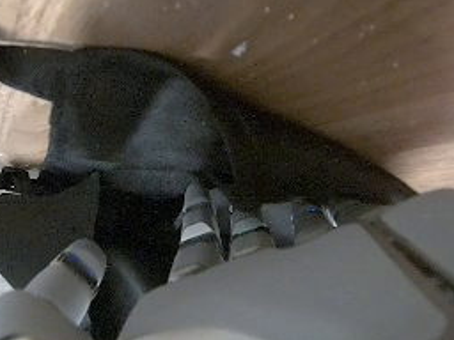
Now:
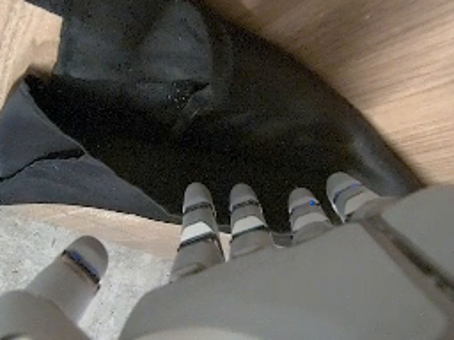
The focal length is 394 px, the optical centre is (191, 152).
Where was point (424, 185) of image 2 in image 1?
out of view
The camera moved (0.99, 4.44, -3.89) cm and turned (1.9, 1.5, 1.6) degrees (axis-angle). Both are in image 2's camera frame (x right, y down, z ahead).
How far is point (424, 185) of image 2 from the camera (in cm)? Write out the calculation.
In image 1: out of view, so can't triangulate
Estimated depth ≈ 28.0 cm
